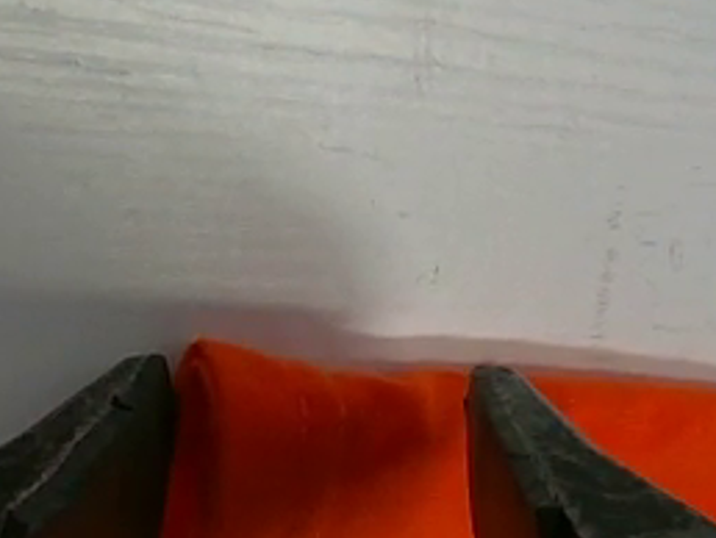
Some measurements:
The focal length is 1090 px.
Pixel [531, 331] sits 0.181 m from the camera.
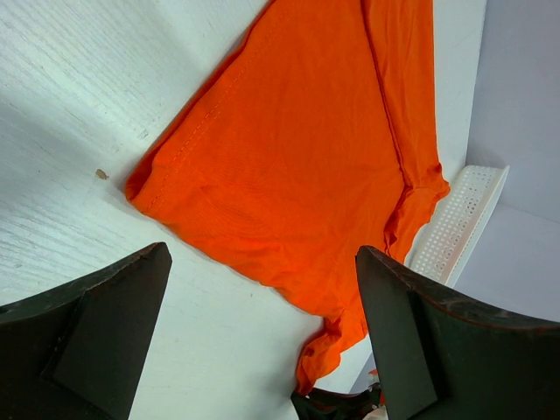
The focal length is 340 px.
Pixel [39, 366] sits 0.070 m from the camera.
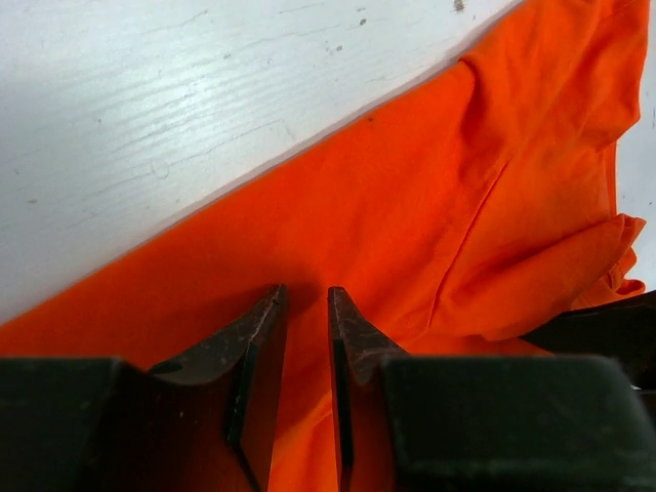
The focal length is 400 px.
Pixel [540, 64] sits 0.194 m from the camera.
